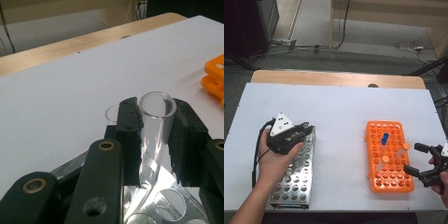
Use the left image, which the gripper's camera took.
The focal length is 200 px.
Q1. Do you think the spot at (11, 97) or the spot at (223, 135) is closer to the camera?
A1. The closer one is the spot at (223, 135).

Q2. Estimate how far from the lens the spot at (68, 165) is.
A2. I'd estimate 0.219 m.

Q3. Check if the spot at (166, 19) is closer to camera than the spot at (93, 161). Yes or no?
A3. No

Q4. Quick one: depth of the spot at (64, 53)?
A4. 0.430 m.

Q5. From where this photo was taken, how far away is the spot at (46, 72)?
A5. The spot at (46, 72) sits about 0.346 m away.

Q6. Roughly how far is the spot at (64, 53) from the spot at (223, 135) in the actual scene?
A6. I'd say 0.338 m.

Q7. How far apart, point to point, are the spot at (46, 72) and the spot at (93, 161)?
A7. ~0.309 m

